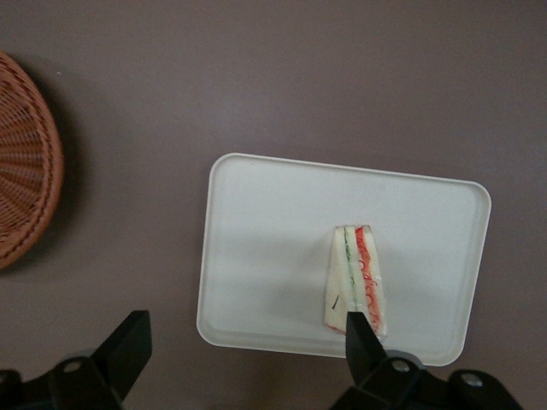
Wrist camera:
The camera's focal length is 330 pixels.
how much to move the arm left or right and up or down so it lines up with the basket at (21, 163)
left 30.8 cm / up 6.7 cm

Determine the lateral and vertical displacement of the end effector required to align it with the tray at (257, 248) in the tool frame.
left 1.1 cm / down 4.7 cm

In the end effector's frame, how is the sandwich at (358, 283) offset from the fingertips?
right 11.1 cm / down 7.2 cm / forward 21.7 cm

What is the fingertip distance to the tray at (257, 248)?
28.5 cm

